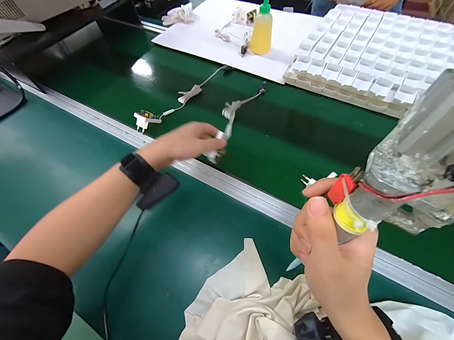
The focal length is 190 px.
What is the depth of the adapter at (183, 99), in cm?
54.7
